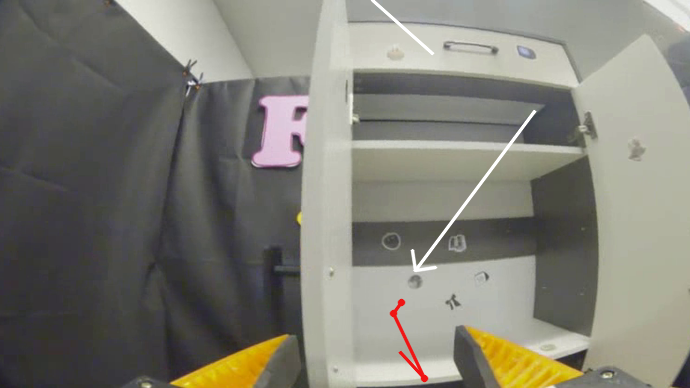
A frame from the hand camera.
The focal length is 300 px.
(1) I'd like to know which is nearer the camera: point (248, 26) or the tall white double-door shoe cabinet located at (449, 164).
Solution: tall white double-door shoe cabinet located at (449, 164)
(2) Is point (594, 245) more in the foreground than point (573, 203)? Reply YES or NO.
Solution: YES
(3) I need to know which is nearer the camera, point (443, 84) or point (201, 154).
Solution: point (443, 84)
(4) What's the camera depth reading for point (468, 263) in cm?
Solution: 34.7
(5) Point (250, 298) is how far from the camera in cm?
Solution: 43.0
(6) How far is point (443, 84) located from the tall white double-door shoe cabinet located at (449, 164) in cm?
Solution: 9.6
